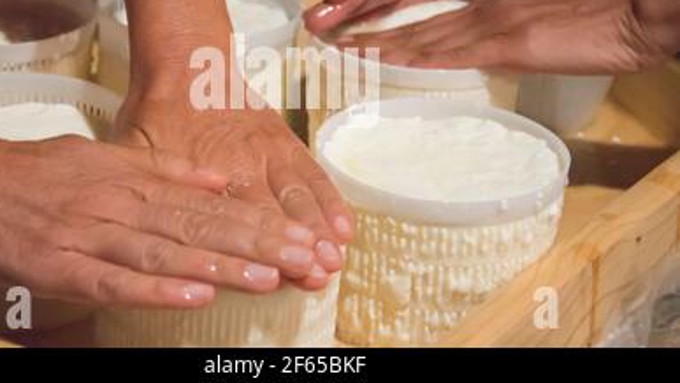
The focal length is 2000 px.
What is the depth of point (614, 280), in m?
1.052
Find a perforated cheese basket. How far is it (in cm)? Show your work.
Location: (434, 239)
Endpoints: (338, 334), (545, 129)
Size in pixels = sqrt((545 - 338)^2 + (334 - 129)^2) = 291 px
Actual size: about 14.8 cm
Depth = focal length * actual size / size in pixels = 2000 * 14.8 / 291 = 101.7 cm
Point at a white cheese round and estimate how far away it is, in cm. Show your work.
Location: (441, 157)
Endpoints: (324, 148), (559, 169)
Size in pixels = sqrt((559 - 324)^2 + (169 - 148)^2) = 236 px
Actual size: about 12.6 cm
Depth = focal length * actual size / size in pixels = 2000 * 12.6 / 236 = 106.8 cm
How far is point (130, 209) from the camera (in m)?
0.970
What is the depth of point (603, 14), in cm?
117.8
